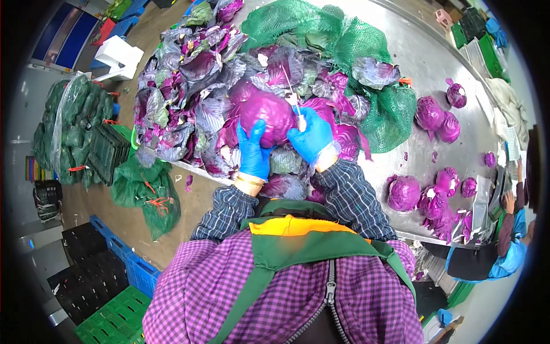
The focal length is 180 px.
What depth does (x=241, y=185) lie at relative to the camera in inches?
14.17

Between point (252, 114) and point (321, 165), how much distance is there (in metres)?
0.162

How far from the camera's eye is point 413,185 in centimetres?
40.5

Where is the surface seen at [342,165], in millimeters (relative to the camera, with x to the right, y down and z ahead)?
(120, -7, 288)

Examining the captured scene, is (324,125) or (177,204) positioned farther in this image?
(177,204)

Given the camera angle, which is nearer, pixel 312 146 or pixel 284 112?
pixel 312 146

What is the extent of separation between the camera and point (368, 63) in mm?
429

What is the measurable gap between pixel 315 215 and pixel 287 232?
0.139 meters

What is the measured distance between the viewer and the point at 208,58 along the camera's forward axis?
481mm

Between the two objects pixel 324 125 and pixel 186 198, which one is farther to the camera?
pixel 186 198

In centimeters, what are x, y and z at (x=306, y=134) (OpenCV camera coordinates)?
(5.9, -6.2, 30.1)

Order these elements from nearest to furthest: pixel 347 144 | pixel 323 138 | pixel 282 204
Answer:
pixel 323 138, pixel 282 204, pixel 347 144

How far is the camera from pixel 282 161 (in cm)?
48.2

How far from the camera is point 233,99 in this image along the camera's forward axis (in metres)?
0.476

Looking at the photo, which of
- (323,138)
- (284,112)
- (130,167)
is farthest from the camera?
(130,167)

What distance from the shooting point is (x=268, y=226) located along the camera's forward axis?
252 mm

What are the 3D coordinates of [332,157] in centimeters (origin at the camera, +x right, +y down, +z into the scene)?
(10.1, -2.1, 28.4)

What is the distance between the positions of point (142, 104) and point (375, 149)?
0.868 metres

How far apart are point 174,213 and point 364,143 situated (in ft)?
4.963

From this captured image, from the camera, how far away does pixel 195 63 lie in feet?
1.550

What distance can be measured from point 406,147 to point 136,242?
249.7 centimetres

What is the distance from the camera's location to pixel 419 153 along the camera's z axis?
1.609 feet

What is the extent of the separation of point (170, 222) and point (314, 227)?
1396 millimetres
